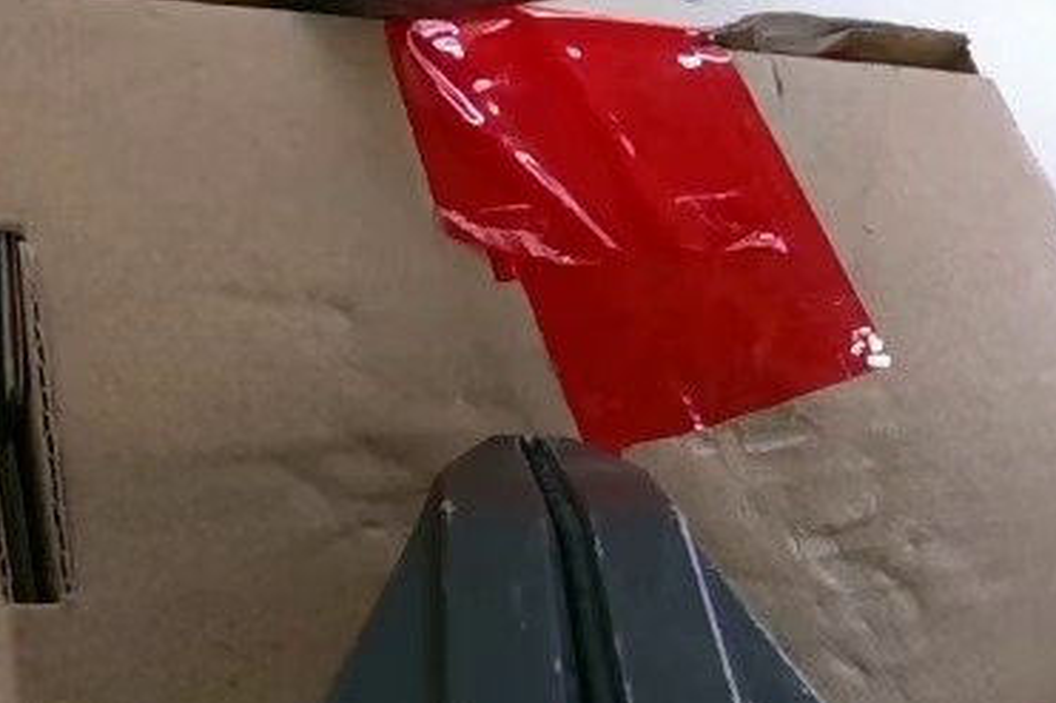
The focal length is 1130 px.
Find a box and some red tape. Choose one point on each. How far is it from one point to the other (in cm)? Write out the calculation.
Box: at (220, 345), depth ≈ 10.2 cm
Red tape: at (602, 152), depth ≈ 12.8 cm
Offset in the image plane ≈ 4.4 cm
Depth offset = 12.8 − 10.2 = 2.6 cm
Distance = √(offset in the image plane² + depth offset²) = √(4.4² + 2.6²) = 5.1 cm
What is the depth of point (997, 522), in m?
0.13
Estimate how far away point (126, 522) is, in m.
0.09
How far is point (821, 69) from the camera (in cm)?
15.2
